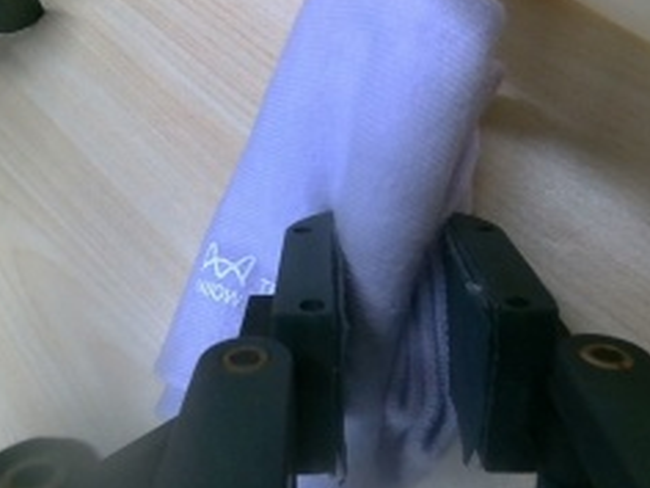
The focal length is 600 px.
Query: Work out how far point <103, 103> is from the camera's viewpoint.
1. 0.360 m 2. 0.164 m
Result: 2
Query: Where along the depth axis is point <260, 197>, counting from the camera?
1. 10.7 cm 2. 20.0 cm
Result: 1
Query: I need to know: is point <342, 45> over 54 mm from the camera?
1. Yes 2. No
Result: 1
